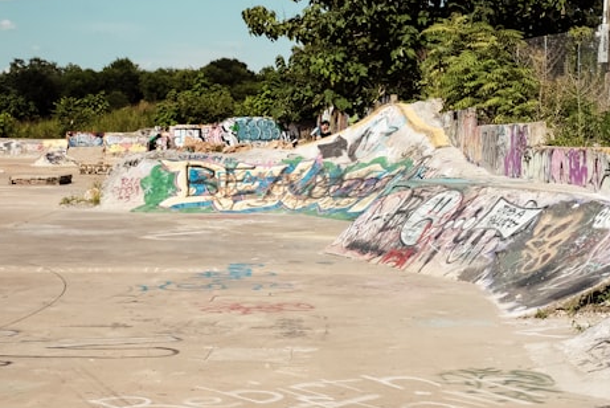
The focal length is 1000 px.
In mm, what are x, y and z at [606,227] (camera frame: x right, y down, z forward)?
(3093, 250, 10018)

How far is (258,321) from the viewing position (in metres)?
9.29

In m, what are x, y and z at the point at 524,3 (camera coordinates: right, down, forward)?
(6.67, -6.12, 29.67)

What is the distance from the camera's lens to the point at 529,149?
1523 centimetres

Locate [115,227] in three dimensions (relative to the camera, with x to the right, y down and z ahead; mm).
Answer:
(-3362, 393, 18754)

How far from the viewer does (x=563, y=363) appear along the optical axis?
23.7 ft

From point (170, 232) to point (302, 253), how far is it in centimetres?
398

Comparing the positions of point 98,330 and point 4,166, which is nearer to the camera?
point 98,330

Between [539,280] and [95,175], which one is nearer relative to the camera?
[539,280]

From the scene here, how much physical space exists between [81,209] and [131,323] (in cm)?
1405

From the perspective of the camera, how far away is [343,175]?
22.4 meters

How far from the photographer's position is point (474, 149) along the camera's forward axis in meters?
19.2

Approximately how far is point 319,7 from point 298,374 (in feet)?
79.7

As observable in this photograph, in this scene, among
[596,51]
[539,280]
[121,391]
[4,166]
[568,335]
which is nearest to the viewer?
[121,391]

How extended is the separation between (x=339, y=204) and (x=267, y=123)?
32.4 metres

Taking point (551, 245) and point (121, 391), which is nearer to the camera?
point (121, 391)

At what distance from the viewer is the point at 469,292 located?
1075 cm

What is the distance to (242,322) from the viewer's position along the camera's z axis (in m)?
9.25

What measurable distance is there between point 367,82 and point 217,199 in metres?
9.19

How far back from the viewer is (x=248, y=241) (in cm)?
1611

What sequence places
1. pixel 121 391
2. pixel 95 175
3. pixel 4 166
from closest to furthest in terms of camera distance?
pixel 121 391, pixel 95 175, pixel 4 166

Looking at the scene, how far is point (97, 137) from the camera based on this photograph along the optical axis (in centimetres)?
6665

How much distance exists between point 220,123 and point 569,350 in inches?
1994
